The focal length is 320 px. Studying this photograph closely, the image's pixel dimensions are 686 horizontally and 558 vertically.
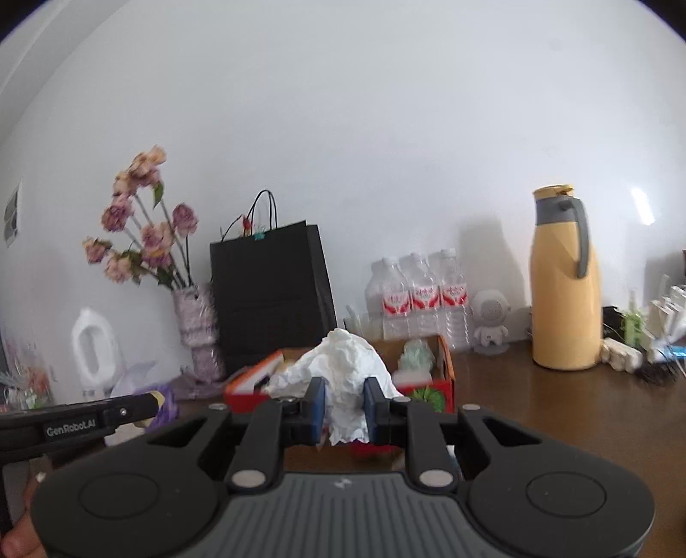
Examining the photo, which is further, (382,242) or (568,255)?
(382,242)

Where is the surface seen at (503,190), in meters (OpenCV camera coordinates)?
(0.349, -0.255, 0.628)

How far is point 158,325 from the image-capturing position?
2.716 ft

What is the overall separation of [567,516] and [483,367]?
0.574 metres

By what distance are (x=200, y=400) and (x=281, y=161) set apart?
0.579 m

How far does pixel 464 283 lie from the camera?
644mm

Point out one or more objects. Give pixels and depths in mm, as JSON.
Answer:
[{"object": "crumpled white tissue wad", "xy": [343, 374], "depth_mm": 132}]

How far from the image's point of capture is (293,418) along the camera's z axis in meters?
0.091

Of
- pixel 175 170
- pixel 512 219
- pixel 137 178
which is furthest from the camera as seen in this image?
pixel 175 170

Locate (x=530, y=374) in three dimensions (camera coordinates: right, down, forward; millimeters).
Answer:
(315, 123, 484)

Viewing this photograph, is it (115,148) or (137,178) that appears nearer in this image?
(137,178)

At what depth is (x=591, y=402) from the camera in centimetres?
34.1

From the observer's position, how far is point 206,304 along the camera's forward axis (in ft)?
2.329

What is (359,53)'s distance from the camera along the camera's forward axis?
0.627 metres

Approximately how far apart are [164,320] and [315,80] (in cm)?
77.6

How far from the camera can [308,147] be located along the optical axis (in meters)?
0.695

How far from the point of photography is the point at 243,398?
1.412 feet

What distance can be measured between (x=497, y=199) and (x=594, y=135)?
347mm
